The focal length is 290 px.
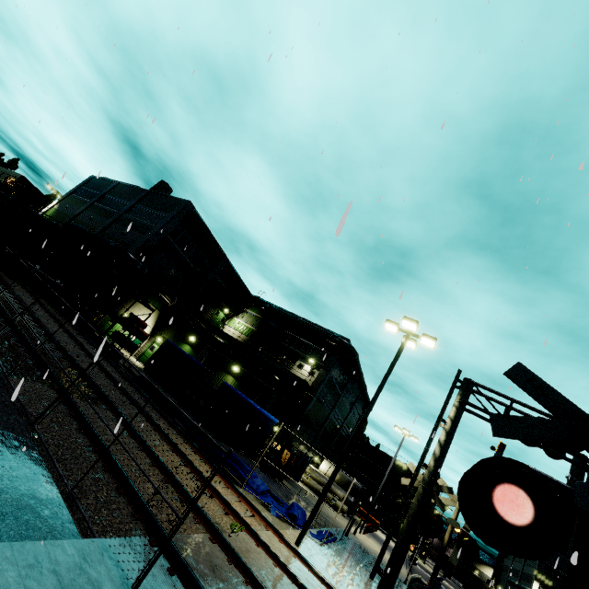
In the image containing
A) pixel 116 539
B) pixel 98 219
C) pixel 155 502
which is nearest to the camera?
pixel 116 539

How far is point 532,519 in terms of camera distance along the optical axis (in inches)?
101

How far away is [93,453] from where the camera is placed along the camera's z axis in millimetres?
6590

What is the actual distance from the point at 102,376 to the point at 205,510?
8178 mm

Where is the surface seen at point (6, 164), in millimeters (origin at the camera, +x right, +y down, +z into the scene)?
(-73059, -33081, 74812)

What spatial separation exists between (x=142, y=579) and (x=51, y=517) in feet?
5.60

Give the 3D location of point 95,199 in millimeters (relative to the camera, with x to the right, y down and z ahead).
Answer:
(-25392, -12139, 37531)

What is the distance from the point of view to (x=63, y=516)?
459 centimetres

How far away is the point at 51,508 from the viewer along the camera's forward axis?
4570 mm

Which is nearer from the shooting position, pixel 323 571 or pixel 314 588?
pixel 314 588

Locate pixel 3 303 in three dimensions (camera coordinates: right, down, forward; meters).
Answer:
(-12.89, 0.39, 13.03)

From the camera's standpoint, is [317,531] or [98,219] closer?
[317,531]

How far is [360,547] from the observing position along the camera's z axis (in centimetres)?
1998

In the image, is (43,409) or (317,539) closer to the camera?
(43,409)

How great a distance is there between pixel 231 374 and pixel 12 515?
2251 centimetres

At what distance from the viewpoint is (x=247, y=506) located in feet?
35.3

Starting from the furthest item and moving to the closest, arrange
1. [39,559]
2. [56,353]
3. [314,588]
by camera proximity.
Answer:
[56,353] → [314,588] → [39,559]

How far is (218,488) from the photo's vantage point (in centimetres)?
1067

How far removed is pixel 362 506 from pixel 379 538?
2775 centimetres

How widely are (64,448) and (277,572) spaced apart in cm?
605

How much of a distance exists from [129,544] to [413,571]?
39.9 meters

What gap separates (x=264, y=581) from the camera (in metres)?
6.73

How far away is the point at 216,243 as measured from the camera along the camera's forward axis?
3472cm
